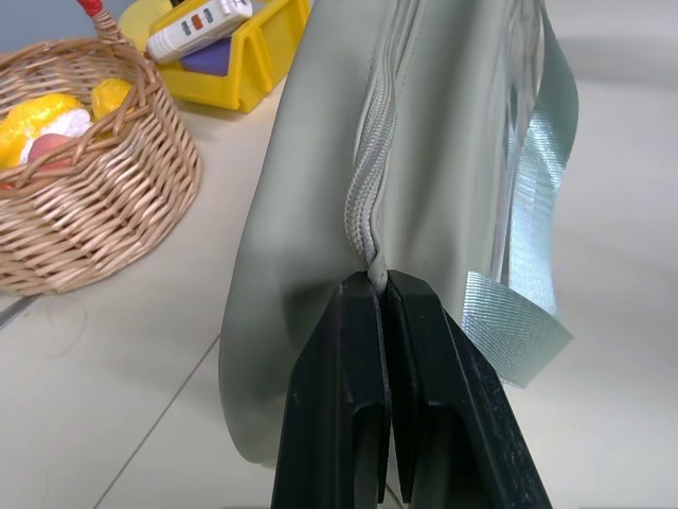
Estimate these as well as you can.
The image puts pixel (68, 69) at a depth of 354 millimetres.
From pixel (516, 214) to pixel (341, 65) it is 105 millimetres.
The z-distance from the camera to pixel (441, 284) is 103 millimetres.
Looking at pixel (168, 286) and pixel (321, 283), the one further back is pixel (168, 286).
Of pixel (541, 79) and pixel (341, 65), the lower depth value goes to pixel (341, 65).
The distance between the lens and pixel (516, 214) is 180 millimetres.
